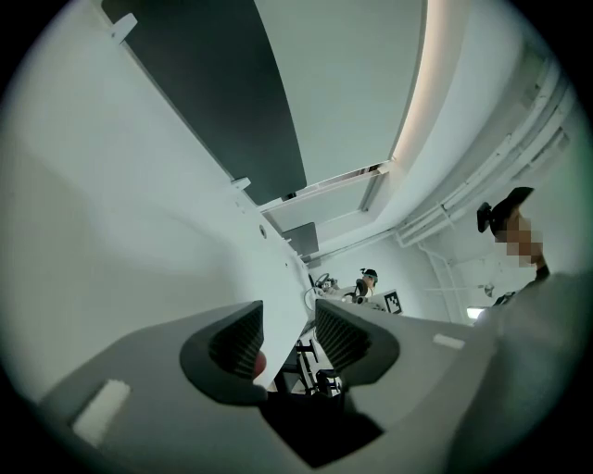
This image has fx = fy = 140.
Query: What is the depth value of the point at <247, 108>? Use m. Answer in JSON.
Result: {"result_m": 0.257}
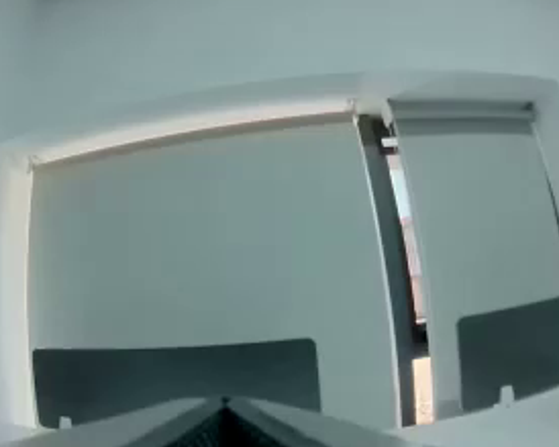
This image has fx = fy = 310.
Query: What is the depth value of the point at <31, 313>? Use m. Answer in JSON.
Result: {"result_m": 0.828}
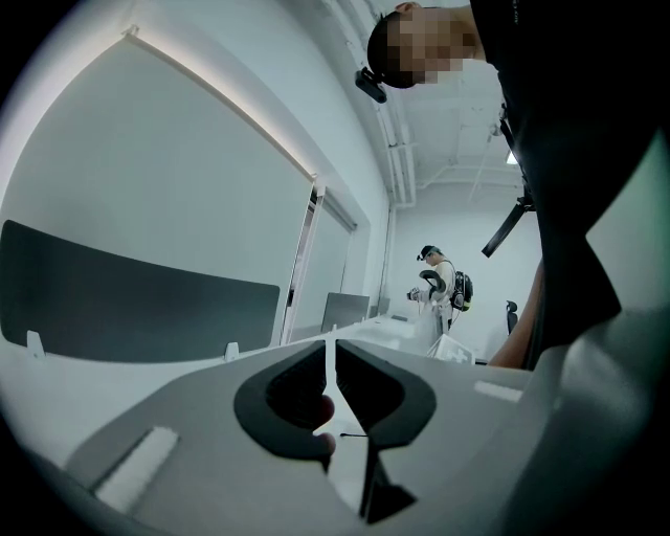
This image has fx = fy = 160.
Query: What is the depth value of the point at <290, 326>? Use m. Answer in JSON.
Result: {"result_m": 0.982}
